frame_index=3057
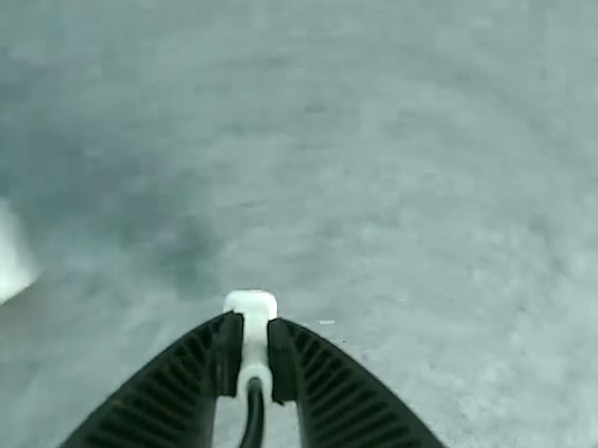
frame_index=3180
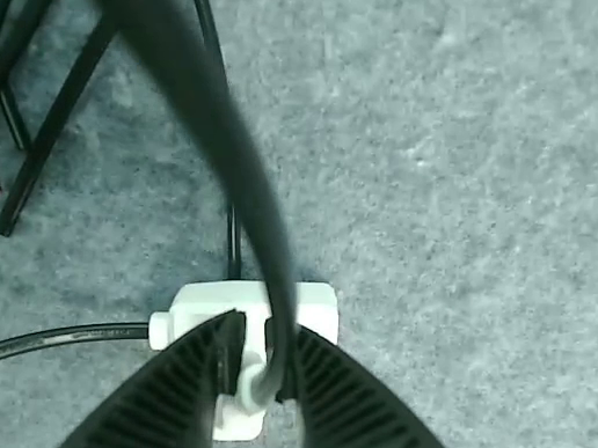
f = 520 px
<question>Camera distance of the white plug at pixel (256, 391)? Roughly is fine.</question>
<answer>About 119 millimetres.</answer>
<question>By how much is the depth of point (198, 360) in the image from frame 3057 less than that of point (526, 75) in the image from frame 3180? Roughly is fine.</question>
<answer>49 millimetres.</answer>
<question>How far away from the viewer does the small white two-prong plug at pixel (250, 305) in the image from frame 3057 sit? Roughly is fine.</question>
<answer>About 143 millimetres.</answer>
